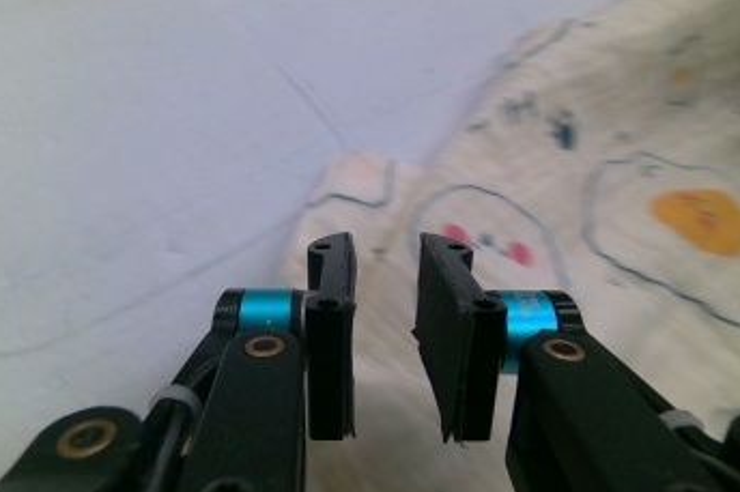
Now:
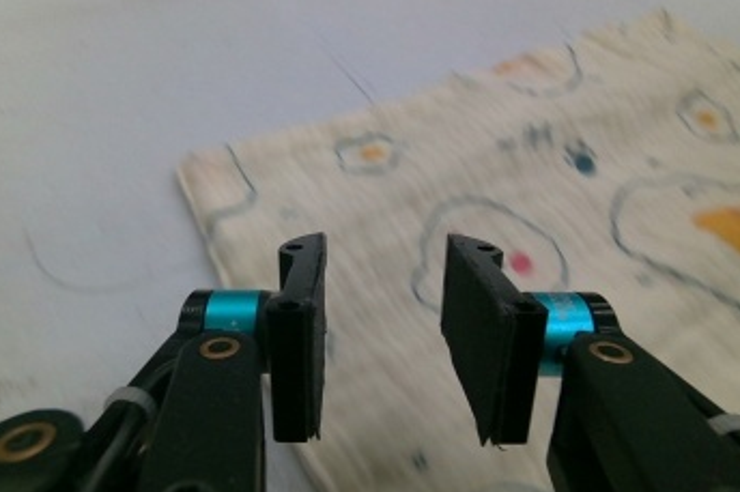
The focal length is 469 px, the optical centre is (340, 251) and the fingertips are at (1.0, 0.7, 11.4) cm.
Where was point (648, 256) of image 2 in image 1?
[613, 247]
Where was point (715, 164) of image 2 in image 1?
[676, 136]
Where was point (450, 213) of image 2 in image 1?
[436, 205]
